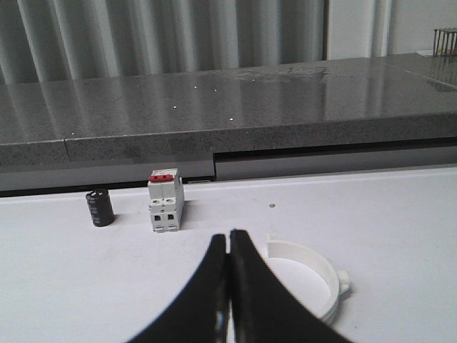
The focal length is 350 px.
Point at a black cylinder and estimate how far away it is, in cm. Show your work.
Position in the image: (98, 201)
Opposite edges: (95, 189), (104, 226)
Span in the image = sqrt((104 - 95)^2 + (226 - 189)^2) = 38 px
Physical span ≈ 5.4 cm
Depth = focal length * physical span / span in the image = 350 * 5.4 / 38 = 49.7 cm
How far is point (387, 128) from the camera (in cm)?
54.6
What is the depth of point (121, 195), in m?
0.58
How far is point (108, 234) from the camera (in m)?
0.48
